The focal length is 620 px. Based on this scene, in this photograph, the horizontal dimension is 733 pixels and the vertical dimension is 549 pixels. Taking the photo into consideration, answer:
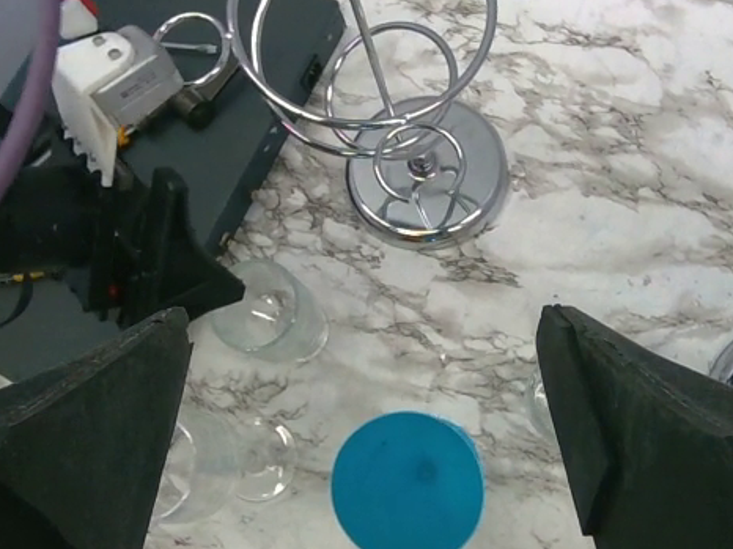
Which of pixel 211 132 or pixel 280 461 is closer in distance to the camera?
pixel 280 461

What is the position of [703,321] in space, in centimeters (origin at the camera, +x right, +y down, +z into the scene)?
(27.2, 3.8, 48.7)

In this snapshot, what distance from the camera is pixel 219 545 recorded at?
1.699 feet

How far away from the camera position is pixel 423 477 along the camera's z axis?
13.49 inches

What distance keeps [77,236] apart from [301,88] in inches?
12.31

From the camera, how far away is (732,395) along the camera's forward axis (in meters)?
0.09

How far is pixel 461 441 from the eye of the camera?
13.51 inches

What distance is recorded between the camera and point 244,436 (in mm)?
534

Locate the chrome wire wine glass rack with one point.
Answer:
(394, 49)

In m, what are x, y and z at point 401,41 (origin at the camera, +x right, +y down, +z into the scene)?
(0.036, -0.234, 0.606)

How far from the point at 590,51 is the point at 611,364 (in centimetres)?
53.8

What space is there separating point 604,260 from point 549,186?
0.265 feet

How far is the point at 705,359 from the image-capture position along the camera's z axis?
1.573 feet

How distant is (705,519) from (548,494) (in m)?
0.44

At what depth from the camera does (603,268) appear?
0.51m

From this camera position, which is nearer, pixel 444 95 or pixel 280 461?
pixel 444 95

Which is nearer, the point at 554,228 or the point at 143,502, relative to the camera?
the point at 143,502

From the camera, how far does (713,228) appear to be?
0.50m
